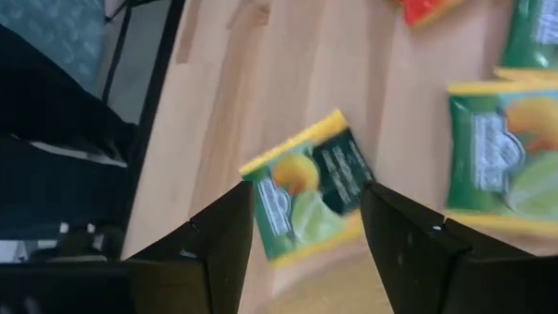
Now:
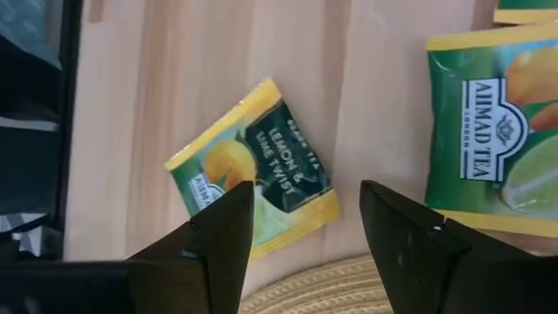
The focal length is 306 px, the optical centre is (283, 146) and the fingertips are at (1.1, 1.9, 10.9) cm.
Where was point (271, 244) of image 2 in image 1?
[324, 244]
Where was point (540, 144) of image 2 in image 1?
[535, 165]
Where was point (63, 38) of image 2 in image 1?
[150, 75]
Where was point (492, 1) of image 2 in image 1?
[495, 61]
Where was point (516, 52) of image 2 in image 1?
[514, 98]
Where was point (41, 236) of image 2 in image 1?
[106, 234]
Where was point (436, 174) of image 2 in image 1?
[455, 185]
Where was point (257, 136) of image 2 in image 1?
[323, 152]
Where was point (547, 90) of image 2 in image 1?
[537, 126]
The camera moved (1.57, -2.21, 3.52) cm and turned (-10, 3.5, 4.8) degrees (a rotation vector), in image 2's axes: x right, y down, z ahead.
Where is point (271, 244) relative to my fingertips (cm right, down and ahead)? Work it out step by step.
Same point in image 1: (324, 244)
Lens distortion: small
Corrected for the turn = (324, 244) rotated by (10, -3.5, -4.8) degrees = (309, 184)
Disparity in y = 184 - 244 = -60 px
Pixels from centre = 184 - 146 = 38 px
Depth = (focal length · move down - pixels from centre · move ahead) / disparity = (306 · (-2.21) - 38 · 3.52) / (-60) = (-676.26 - 133.76) / (-60) = -810.02 / (-60) = 13.5 cm
Right of the camera = (x - centre x) · depth / focal length = (271 - 283) · 13.5 / 306 = -0.5 cm
Down from the camera = (y - centre y) · depth / focal length = (244 - 146) · 13.5 / 306 = 4.3 cm
From the fingertips = (right, down, depth) - fingertips = (-0.5, 4.3, 13.5) - (1.1, 1.9, 10.9) = (-1.6, 2.4, 2.6) cm
Between the fingers? no
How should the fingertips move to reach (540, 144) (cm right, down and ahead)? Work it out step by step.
Same point in image 1: (535, 165)
Lens distortion: small
Corrected for the turn = (535, 165) rotated by (10, -3.5, -4.8) degrees = (506, 92)
Disparity in y = 92 - 144 = -52 px
Pixels from centre = 92 - 146 = -54 px
Depth = (focal length · move down - pixels from centre · move ahead) / disparity = (306 · (-2.21) - (-54) · 3.52) / (-52) = (-676.26 - (-190.08)) / (-52) = -486.18 / (-52) = 9.3 cm
Right of the camera ≈ 8.0 cm
Down from the camera ≈ -0.1 cm
From the fingertips = (right, down, depth) - fingertips = (8.0, -0.1, 9.3) - (1.1, 1.9, 10.9) = (6.9, -2.0, -1.6) cm
Between the fingers? no
